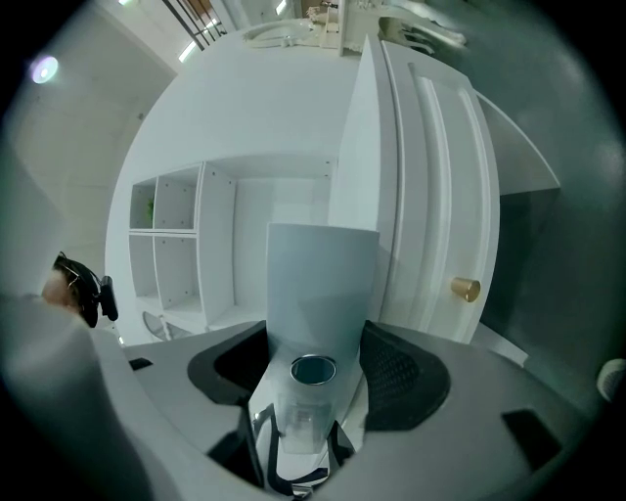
The spot at pixel (x=280, y=166) or the spot at pixel (x=240, y=223): which one is nearer the camera? The spot at pixel (x=280, y=166) is in front.
From where the camera stands, is the spot at pixel (x=329, y=171) or the spot at pixel (x=319, y=162) closer? The spot at pixel (x=319, y=162) is in front.
Could you figure out which of the spot at pixel (x=305, y=273) and the spot at pixel (x=214, y=258) is farther away? Farther: the spot at pixel (x=214, y=258)
How far would I have to move to get from the spot at pixel (x=267, y=342) to the spot at pixel (x=319, y=162) in a straight line (cm)? Approximately 55.8 cm.
